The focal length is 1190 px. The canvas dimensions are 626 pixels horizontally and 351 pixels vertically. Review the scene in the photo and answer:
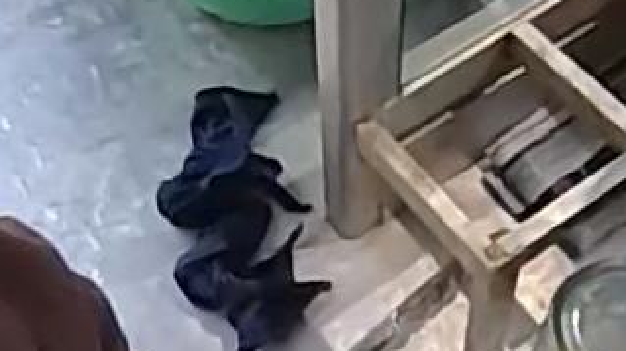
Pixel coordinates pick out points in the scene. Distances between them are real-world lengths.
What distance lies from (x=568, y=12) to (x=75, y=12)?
1.067 feet

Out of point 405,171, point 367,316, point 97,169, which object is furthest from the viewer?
point 97,169

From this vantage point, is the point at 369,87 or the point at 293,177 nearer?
the point at 369,87

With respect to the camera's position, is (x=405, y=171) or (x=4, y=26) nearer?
(x=405, y=171)

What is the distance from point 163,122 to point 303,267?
14.6cm

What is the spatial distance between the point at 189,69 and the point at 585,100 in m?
0.27

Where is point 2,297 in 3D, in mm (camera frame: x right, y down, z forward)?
(-97, 38, 376)

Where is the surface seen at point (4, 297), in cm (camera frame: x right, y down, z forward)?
(-9.7, 3.8, 37.7)

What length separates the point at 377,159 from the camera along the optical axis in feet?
1.90

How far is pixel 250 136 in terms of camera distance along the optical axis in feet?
2.33

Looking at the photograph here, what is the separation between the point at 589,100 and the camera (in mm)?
581

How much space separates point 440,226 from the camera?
1.859 ft

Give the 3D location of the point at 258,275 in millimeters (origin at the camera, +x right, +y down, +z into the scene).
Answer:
(-30, 55, 657)

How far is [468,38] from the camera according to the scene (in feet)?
1.97

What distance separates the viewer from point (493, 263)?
0.54 meters

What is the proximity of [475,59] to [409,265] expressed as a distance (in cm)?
12.4

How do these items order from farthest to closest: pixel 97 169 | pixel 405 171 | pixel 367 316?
1. pixel 97 169
2. pixel 367 316
3. pixel 405 171

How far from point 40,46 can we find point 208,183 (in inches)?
6.79

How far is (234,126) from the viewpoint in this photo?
0.71 metres

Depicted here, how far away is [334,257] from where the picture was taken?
67.3 centimetres

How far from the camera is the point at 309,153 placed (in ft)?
2.35
